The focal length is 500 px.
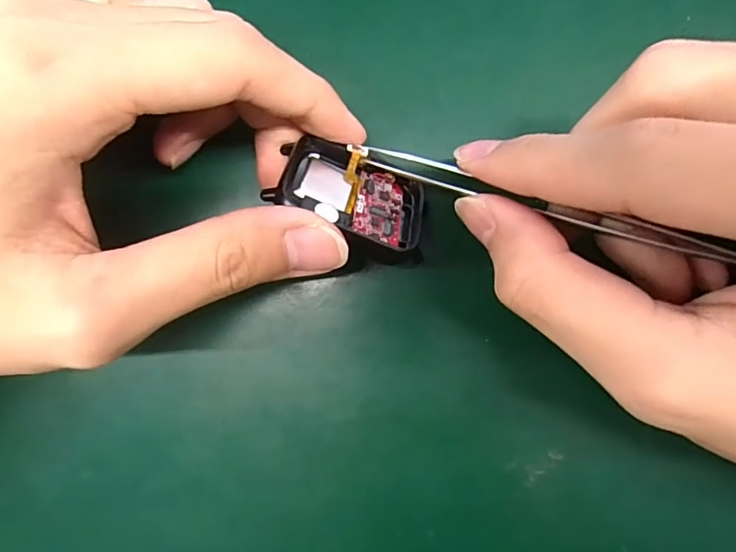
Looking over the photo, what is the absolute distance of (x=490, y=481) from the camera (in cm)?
16.7

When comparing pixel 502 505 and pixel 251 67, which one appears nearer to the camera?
pixel 251 67

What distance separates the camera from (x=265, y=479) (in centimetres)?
16.8

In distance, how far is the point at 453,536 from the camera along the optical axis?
6.64 inches

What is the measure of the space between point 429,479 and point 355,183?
10.0 centimetres

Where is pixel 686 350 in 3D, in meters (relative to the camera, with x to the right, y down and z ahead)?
(0.068, 0.016, 0.111)

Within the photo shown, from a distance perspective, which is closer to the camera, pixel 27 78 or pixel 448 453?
pixel 27 78

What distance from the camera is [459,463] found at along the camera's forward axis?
0.168 metres

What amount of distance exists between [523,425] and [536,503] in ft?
0.084

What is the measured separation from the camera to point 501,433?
0.547 feet

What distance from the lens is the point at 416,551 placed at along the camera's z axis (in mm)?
168

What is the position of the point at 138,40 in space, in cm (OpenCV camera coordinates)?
(-5.0, -5.1, 10.5)

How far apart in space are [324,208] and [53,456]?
5.15 inches

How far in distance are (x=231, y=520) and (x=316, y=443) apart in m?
0.041

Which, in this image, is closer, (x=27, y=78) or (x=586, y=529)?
(x=27, y=78)

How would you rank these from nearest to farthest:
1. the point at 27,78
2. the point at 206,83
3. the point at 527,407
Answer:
the point at 27,78
the point at 206,83
the point at 527,407

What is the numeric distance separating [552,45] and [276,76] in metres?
0.097

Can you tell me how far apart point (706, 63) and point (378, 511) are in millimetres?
152

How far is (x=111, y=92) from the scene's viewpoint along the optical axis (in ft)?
0.338

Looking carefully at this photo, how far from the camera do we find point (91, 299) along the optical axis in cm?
10.9

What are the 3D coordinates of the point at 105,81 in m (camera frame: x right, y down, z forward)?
(-0.055, -0.041, 0.101)

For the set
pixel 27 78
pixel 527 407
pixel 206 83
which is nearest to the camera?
pixel 27 78

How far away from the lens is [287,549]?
0.168 meters
